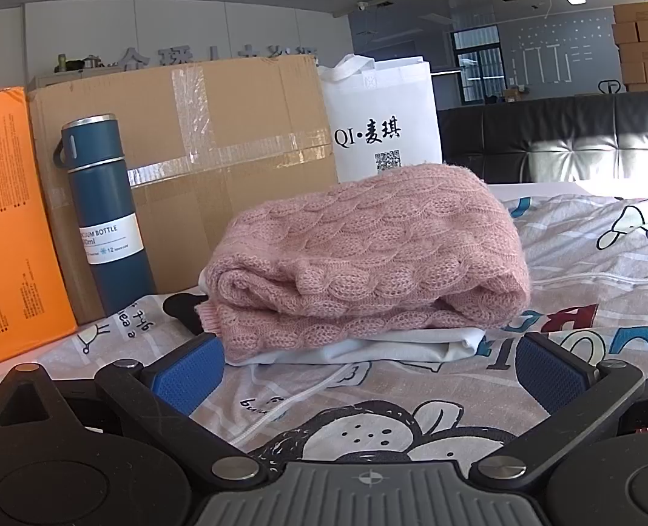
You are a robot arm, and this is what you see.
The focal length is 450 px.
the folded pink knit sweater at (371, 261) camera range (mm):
273
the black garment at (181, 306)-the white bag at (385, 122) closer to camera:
black garment
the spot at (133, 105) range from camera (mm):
481
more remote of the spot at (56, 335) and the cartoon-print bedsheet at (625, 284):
spot at (56, 335)
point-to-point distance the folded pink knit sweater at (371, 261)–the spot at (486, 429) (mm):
121
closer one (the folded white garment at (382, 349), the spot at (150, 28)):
folded white garment at (382, 349)
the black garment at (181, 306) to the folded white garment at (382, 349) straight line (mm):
172
